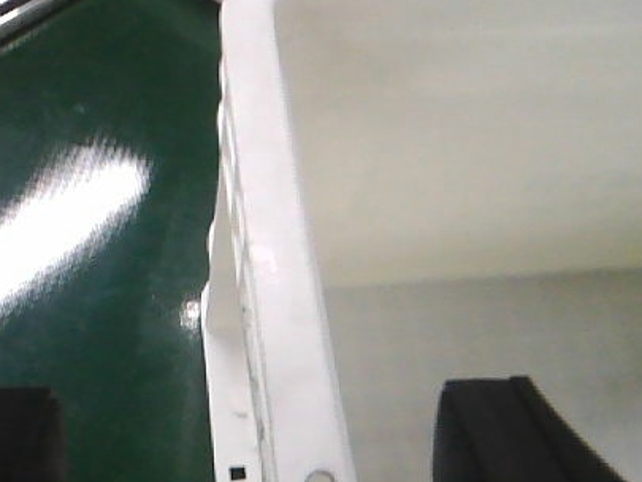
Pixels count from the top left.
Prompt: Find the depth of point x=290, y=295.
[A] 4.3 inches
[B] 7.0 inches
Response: [B]

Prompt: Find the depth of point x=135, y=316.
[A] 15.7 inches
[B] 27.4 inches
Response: [A]

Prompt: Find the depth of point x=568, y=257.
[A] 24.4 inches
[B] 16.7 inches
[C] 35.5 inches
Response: [B]

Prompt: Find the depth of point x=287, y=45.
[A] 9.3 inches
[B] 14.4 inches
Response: [A]

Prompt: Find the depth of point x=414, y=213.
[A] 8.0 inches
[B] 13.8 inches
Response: [B]

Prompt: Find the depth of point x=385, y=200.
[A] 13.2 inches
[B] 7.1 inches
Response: [A]

